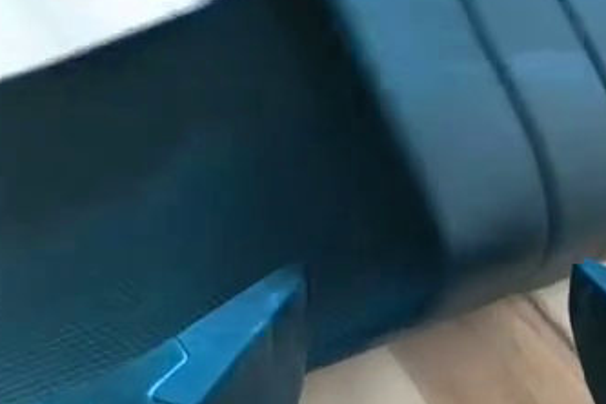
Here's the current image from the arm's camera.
Prompt: how much do we shift the wrist sideways to center the fingers on the sandal @ [508, 111]
Response: right: 1.0 cm

Prompt: Distance of the sandal @ [508, 111] from the lens?
Response: 10.6 cm

